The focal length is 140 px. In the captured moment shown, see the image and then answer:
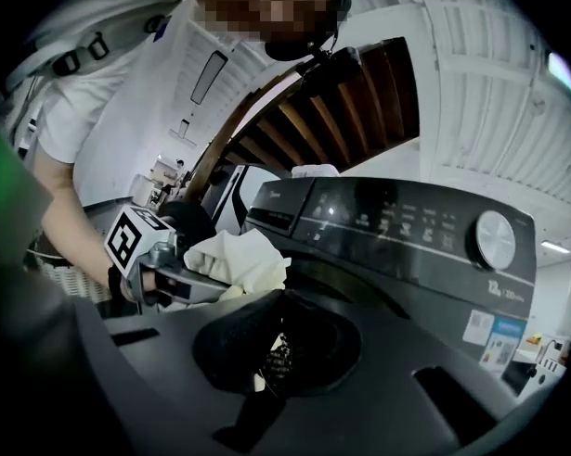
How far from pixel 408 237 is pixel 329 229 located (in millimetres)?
112

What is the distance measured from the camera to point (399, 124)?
1099mm

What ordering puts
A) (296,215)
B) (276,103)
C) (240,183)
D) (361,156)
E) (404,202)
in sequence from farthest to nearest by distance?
(361,156) → (276,103) → (240,183) → (296,215) → (404,202)

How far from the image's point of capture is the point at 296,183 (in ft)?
0.985

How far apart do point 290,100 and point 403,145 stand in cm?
151.6

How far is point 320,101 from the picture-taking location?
39.82 inches

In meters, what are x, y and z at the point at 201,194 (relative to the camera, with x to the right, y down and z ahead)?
(-0.947, -0.376, 1.396)

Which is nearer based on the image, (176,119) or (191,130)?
(176,119)

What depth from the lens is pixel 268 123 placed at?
1.212 meters

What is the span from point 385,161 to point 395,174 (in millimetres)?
214

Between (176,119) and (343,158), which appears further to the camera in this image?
(176,119)

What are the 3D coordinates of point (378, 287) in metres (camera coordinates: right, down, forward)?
(0.114, 0.074, 0.146)

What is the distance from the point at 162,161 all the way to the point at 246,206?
230.23 inches

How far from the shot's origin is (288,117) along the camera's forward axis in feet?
3.607

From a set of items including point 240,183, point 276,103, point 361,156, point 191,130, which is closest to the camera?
point 240,183

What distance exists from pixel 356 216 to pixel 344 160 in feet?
5.958

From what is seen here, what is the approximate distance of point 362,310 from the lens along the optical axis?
2.63 inches

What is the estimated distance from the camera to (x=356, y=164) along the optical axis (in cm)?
166.2

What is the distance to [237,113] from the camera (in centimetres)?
138.4

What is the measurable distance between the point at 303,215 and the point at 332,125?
4.937ft

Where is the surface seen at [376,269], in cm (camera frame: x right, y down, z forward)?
(11.4, 5.2, 15.4)

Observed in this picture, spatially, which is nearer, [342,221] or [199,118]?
[342,221]

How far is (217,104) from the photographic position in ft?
6.336
